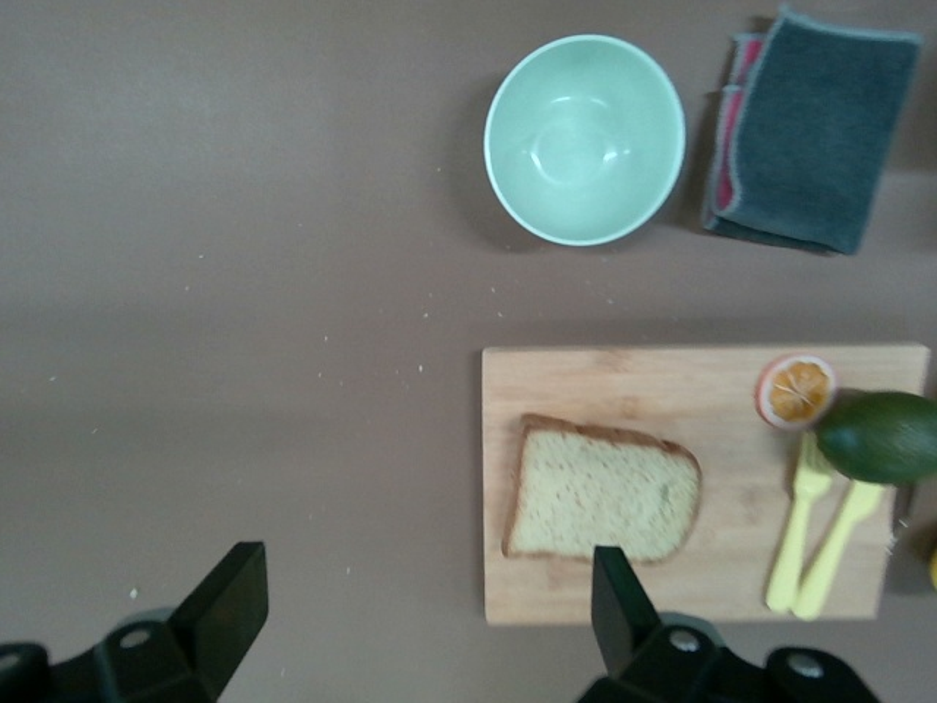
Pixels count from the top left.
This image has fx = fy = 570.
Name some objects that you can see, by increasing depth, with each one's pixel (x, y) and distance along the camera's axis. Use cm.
- folded teal cloth: [810, 113]; 36.6 cm
- green avocado: [874, 437]; 37.2 cm
- mint green bowl: [584, 138]; 37.4 cm
- orange slice: [792, 393]; 41.6 cm
- wooden cutting board: [699, 399]; 42.2 cm
- bread slice: [580, 488]; 42.4 cm
- yellow plastic fork: [813, 478]; 42.9 cm
- yellow plastic fork: [861, 500]; 43.7 cm

